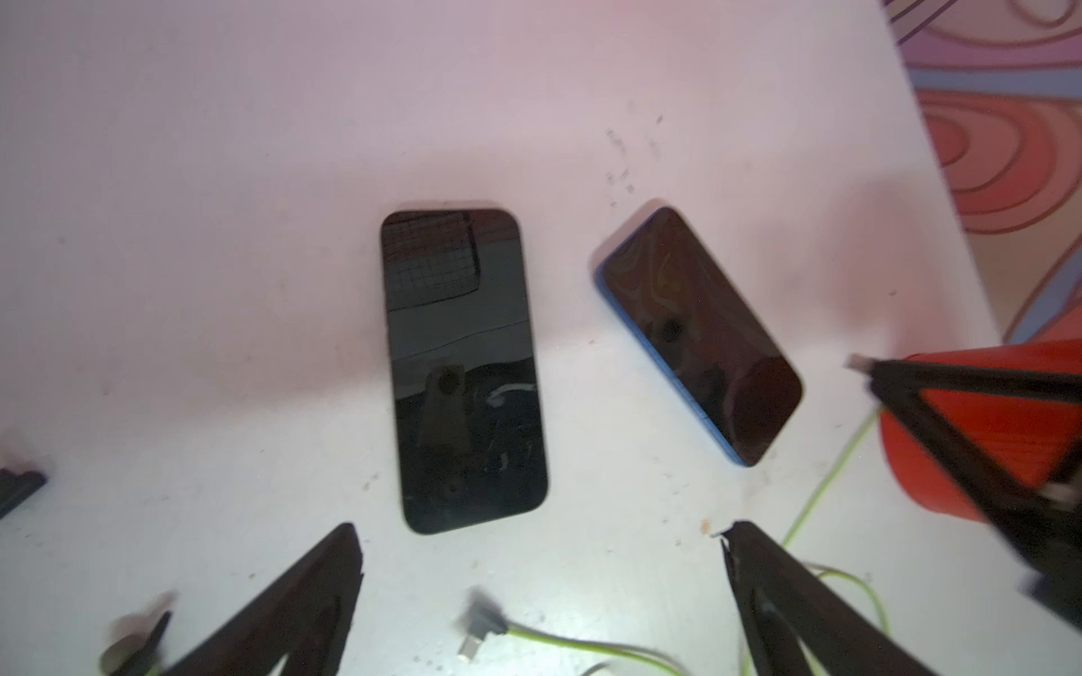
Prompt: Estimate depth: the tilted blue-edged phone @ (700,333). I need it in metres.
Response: It's 0.231 metres away.

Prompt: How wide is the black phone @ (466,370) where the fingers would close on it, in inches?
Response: It's about 2.8 inches across.

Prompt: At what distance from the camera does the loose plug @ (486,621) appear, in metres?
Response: Estimated at 0.181 metres.

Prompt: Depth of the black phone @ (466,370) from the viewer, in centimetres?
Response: Estimated at 19.2 centimetres.

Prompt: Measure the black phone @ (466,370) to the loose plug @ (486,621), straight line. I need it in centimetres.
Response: Around 11.3 centimetres.

